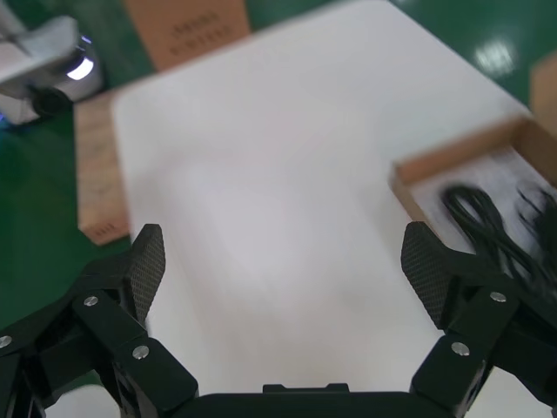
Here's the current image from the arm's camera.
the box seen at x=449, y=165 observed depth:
477 millimetres
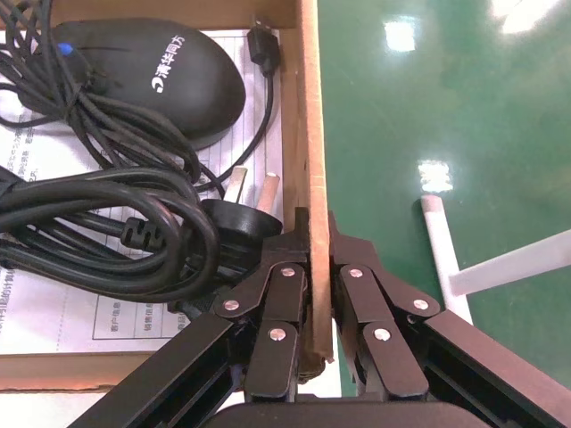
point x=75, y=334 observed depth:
184 millimetres
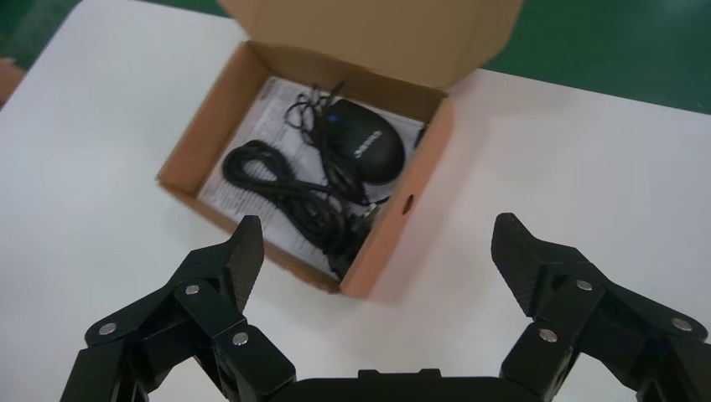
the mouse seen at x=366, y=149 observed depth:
325 millimetres
